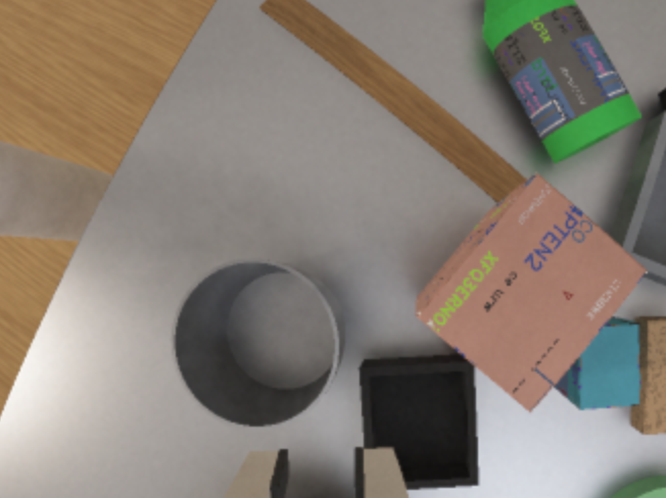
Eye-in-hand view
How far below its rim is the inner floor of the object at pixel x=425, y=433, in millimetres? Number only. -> 31
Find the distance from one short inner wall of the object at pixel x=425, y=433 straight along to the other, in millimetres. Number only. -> 64
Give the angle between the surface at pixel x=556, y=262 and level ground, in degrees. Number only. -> 0
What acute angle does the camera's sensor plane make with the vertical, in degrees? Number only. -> 83
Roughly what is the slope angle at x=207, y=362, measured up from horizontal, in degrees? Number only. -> 86
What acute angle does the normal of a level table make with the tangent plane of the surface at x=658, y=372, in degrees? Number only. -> 89
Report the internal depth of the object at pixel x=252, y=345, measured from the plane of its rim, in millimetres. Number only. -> 82
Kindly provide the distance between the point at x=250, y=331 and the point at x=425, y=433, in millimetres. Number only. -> 128
